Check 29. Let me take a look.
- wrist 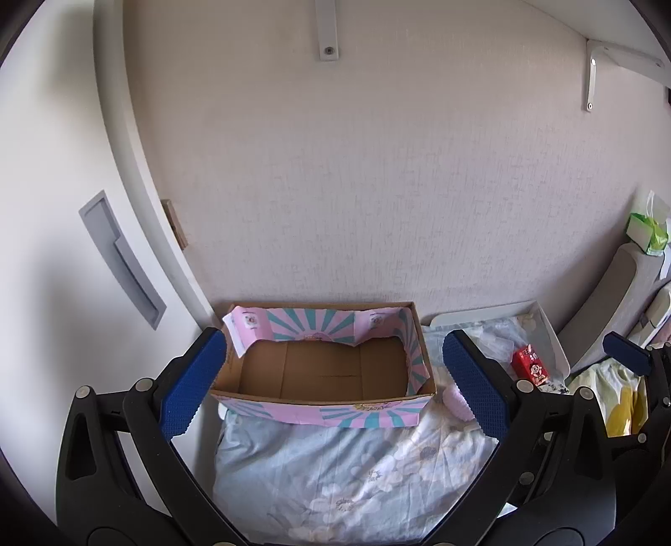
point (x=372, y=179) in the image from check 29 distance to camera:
32.7 centimeters.
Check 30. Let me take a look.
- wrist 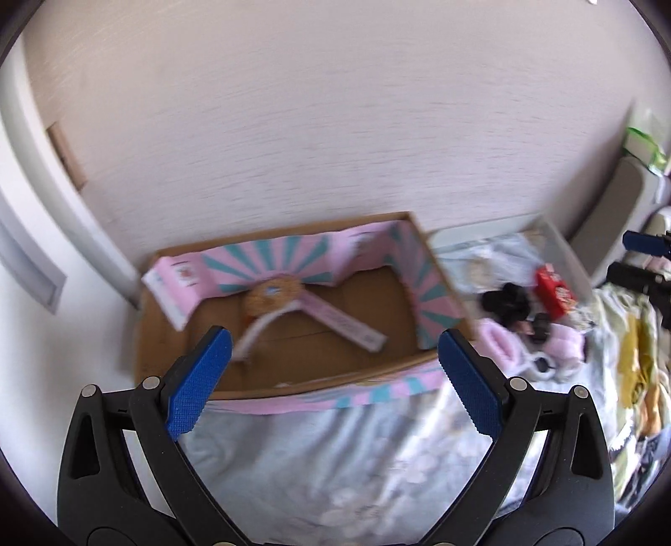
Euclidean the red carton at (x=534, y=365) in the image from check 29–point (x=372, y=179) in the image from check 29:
48.4 centimeters.
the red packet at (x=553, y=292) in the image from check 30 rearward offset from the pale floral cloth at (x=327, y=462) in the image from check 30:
7.7 centimeters.
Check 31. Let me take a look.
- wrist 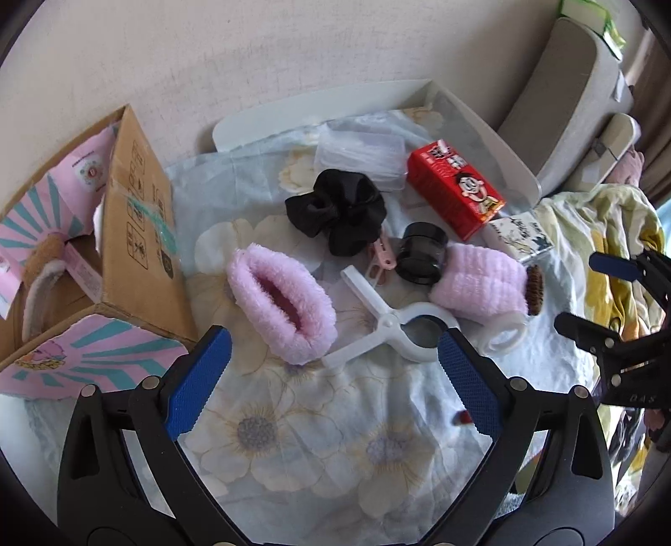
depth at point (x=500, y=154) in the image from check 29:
29.2 centimeters.
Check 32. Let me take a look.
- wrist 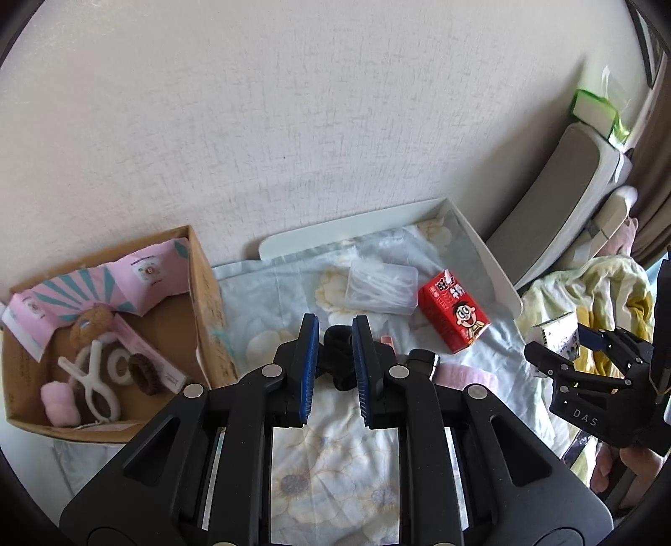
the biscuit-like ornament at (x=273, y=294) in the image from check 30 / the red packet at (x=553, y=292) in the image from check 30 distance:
44.6 centimeters.
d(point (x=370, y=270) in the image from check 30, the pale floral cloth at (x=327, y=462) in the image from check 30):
28.2 centimeters.
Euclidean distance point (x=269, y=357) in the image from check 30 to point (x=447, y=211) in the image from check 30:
33.4 centimeters.
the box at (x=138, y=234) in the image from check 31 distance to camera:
12.3 centimeters.
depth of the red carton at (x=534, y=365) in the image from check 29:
38.5 centimeters.
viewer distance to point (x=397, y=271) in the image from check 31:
19.8 centimeters.
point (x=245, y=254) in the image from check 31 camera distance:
15.2 centimeters.
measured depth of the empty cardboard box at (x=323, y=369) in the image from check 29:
47.2 centimeters.
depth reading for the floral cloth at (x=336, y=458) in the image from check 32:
21.0 centimeters.
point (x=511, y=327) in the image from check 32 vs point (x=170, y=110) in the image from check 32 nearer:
Point (x=170, y=110) in the image from check 32.
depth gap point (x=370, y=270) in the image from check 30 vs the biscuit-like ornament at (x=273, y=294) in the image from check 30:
7.5 centimeters.
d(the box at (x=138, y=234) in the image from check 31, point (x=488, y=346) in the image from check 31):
26.3 centimeters.
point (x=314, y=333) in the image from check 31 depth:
14.9 centimeters.
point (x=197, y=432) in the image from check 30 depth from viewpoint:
25.4 centimeters.
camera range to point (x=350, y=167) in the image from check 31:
23.6 centimeters.
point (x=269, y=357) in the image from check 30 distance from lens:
31.9 centimeters.
